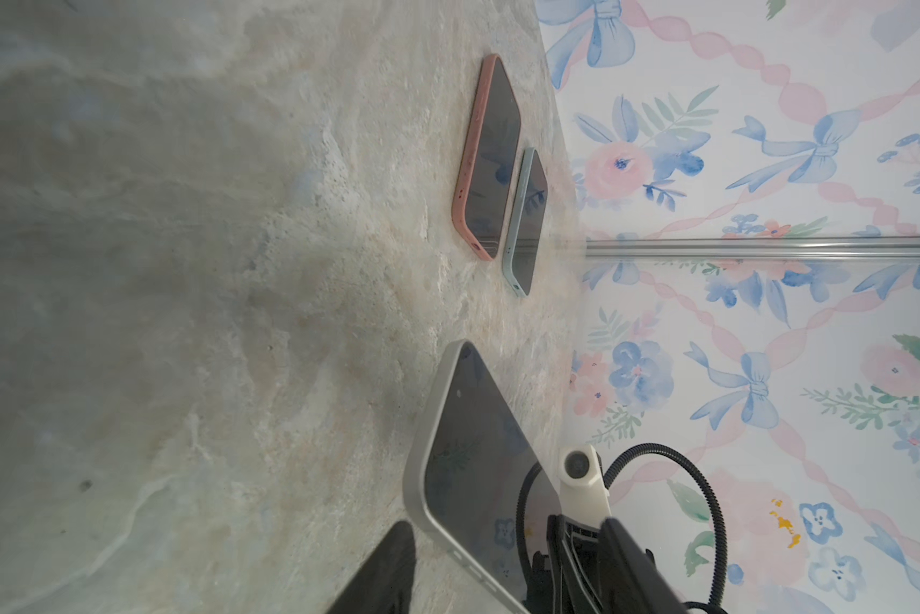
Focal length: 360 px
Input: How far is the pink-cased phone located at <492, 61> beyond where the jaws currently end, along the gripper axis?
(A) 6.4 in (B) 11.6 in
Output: (B) 11.6 in
